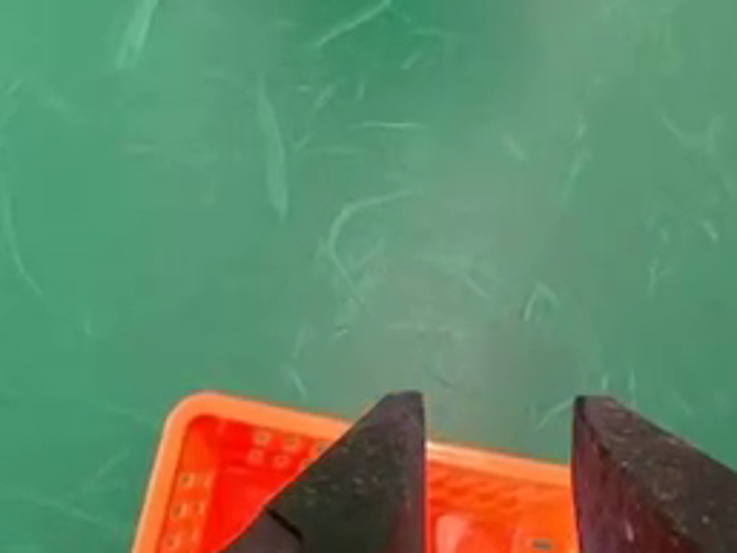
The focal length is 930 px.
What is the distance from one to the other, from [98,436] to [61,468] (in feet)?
0.041

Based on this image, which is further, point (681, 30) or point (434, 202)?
point (681, 30)

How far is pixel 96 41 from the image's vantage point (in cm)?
27.5

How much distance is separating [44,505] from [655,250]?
0.193 m

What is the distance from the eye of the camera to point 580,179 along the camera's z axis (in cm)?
28.9

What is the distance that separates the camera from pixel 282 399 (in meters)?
0.264

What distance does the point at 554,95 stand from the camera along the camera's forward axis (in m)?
0.292

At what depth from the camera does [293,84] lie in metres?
0.281

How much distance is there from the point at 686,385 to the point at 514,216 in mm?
75

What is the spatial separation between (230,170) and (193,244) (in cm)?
2.5

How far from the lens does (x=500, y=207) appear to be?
11.16 inches

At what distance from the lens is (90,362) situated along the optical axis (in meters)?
0.259

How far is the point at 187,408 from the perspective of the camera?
0.663 feet

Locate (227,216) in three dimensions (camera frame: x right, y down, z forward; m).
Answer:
(-0.040, -0.017, 0.271)

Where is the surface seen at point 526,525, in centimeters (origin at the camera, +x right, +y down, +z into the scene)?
(4.4, 6.9, 25.7)

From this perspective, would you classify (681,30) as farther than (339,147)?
Yes

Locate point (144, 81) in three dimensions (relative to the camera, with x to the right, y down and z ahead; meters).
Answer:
(-0.065, -0.057, 0.275)

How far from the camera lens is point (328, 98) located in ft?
0.924

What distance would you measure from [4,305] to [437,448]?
5.08 inches

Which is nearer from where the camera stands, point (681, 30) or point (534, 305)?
point (534, 305)

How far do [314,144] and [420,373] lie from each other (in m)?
0.075
